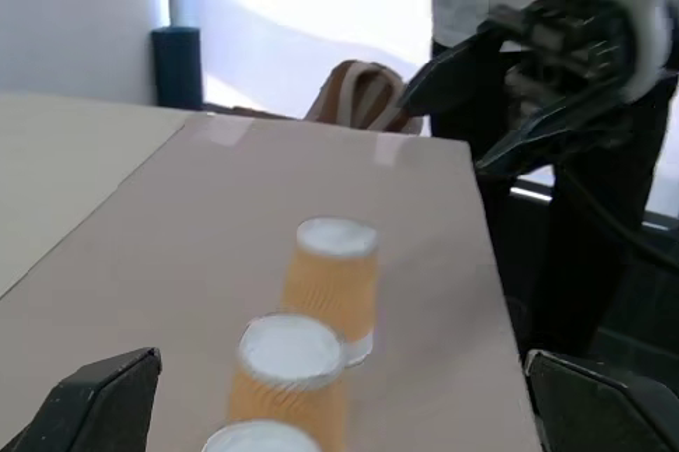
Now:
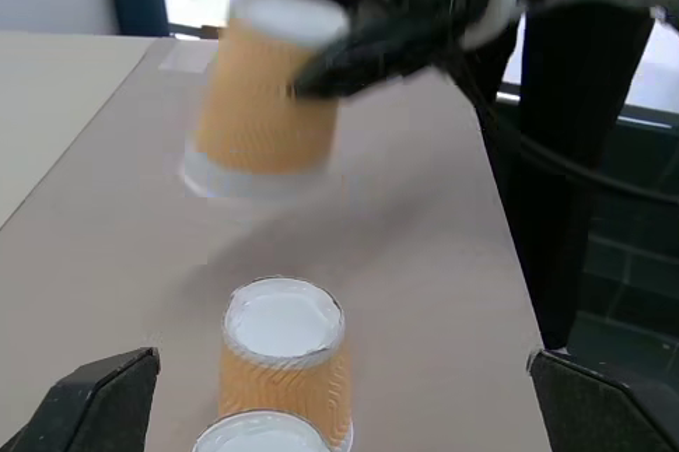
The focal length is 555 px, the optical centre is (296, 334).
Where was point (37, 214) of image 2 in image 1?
[71, 254]
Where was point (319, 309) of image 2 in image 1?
[323, 344]
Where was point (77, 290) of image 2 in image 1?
[102, 322]
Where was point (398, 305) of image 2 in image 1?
[396, 360]
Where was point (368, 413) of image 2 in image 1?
out of view
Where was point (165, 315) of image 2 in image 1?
[181, 351]
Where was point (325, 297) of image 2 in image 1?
[329, 335]
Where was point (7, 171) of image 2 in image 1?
[48, 214]
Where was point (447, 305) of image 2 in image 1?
[442, 363]
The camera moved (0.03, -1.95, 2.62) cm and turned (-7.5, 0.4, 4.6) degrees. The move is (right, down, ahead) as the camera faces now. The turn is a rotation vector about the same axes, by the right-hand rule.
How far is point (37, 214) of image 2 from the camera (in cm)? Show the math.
Same point in image 1: (71, 254)
Lens distortion: small
Without the rotation = (71, 254) rotated by (7.5, -0.4, -4.6) degrees = (52, 197)
Parallax in y = 197 - 214 = -17 px
Pixels from centre = 197 - 334 = -137 px
Depth = (focal length × move down - pixels from centre × move ahead) / parallax = (555 × (-1.95) - (-137) × 2.62) / (-17) = (-1082.25 - (-358.94)) / (-17) = -723.31 / (-17) = 42.5 cm
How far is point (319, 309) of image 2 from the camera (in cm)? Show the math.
Same point in image 1: (323, 344)
Lens distortion: small
Without the rotation = (323, 344) rotated by (7.5, -0.4, -4.6) degrees = (317, 269)
Parallax in y = 269 - 309 = -40 px
Pixels from centre = 269 - 334 = -65 px
Depth = (focal length × move down - pixels from centre × move ahead) / parallax = (555 × (-1.95) - (-65) × 2.62) / (-40) = (-1082.25 - (-170.3)) / (-40) = -911.95 / (-40) = 22.8 cm
